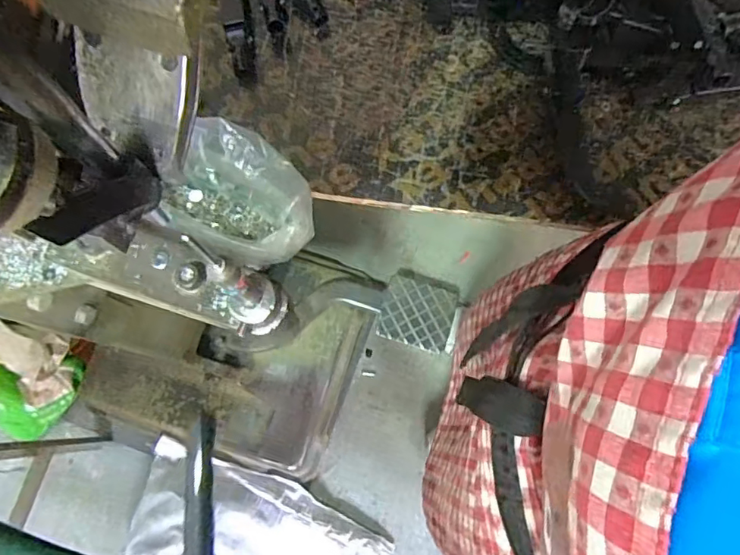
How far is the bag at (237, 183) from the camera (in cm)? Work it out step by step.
Edges: (167, 174), (303, 247)
Physical size ≈ 14.4 cm
Apparent size = √((303 − 167)² + (247 − 174)²) = 154 px
Focal length ≈ 540 px
Depth = focal length × physical size / apparent size = 540 × 14.4 / 154 = 50.5 cm
